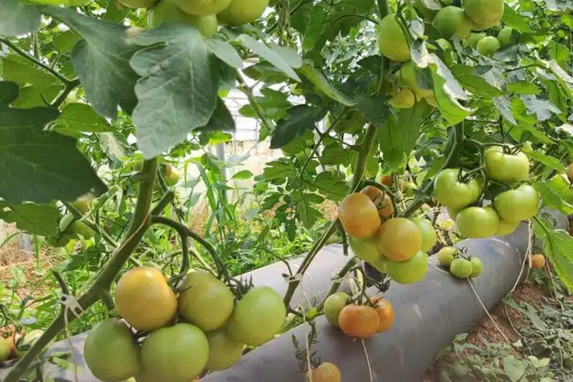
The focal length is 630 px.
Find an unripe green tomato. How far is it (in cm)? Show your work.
Location: (335, 306)
Endpoints: (329, 322), (341, 292)
Span in the image = sqrt((341 - 329)**2 + (322 - 292)**2) = 32 px
Real span ~ 6.2 cm
Distance = focal length * real span / span in the image = 630 * 6.2 / 32 = 122.1 cm
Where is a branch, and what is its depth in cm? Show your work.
Location: (103, 275)
Endpoints: (17, 380), (156, 158)
Span in the image = sqrt((156 - 17)**2 + (380 - 158)**2) = 262 px
Real span ~ 30.5 cm
Distance = focal length * real span / span in the image = 630 * 30.5 / 262 = 73.3 cm
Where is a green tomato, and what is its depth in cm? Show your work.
Location: (257, 316)
Endpoints: (238, 340), (276, 292)
Span in the image = sqrt((276 - 238)**2 + (340 - 292)**2) = 61 px
Real span ~ 7.1 cm
Distance = focal length * real span / span in the image = 630 * 7.1 / 61 = 73.3 cm
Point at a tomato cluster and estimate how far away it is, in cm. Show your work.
Location: (503, 203)
Endpoints: (444, 206), (528, 184)
Span in the image = sqrt((528 - 444)**2 + (206 - 184)**2) = 87 px
Real span ~ 12.0 cm
Distance = focal length * real span / span in the image = 630 * 12.0 / 87 = 86.9 cm
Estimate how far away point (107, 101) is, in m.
0.506
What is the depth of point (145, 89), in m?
0.470
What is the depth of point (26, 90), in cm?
74.5
